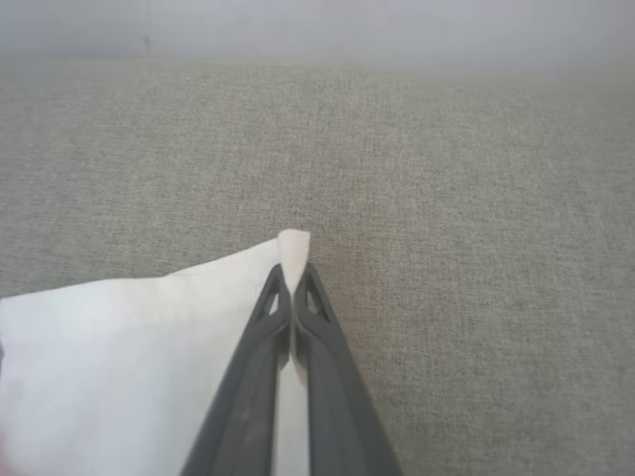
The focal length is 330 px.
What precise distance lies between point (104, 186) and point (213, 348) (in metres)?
0.093

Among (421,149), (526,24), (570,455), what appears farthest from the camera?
(526,24)

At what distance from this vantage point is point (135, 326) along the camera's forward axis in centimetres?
11.8

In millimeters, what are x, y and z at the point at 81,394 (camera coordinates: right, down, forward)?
(-86, 57, 108)

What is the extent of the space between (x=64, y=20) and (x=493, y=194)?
1.308 feet

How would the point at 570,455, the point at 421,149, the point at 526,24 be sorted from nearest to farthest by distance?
the point at 570,455 < the point at 421,149 < the point at 526,24

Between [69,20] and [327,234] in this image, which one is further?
[69,20]

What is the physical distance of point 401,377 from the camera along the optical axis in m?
0.114

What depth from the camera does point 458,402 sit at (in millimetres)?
111

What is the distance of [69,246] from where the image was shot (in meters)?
0.132

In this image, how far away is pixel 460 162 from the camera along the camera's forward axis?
0.159m

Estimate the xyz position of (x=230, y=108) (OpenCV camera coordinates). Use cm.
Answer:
(-4.6, -6.8, 17.2)

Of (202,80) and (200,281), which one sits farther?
(202,80)

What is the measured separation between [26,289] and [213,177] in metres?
0.090

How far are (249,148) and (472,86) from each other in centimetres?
12.7

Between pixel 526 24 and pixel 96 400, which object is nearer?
pixel 96 400

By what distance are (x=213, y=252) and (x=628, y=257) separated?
176 mm

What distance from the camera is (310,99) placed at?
0.177 meters

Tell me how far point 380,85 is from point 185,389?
175 mm

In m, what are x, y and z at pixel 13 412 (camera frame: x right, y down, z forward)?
(-0.111, 0.064, 0.105)

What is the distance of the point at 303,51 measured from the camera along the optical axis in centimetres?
31.9

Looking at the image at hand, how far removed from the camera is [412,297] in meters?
0.127

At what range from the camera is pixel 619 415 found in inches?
4.38
